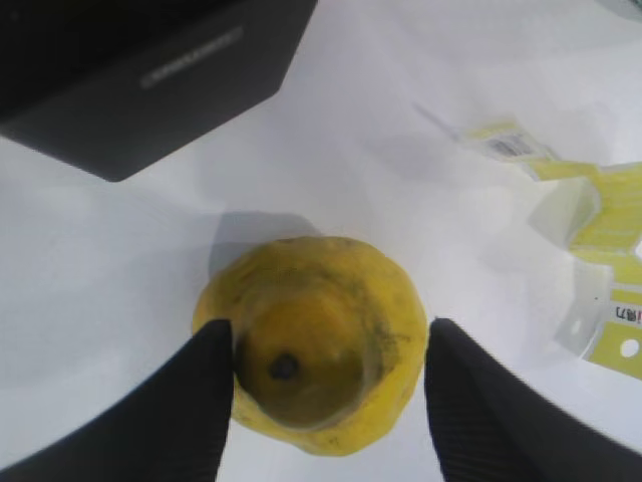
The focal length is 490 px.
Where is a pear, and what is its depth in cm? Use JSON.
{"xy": [320, 381], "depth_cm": 10.4}
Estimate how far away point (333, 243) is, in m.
0.154
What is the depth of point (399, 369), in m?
0.134
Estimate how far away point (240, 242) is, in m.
0.186
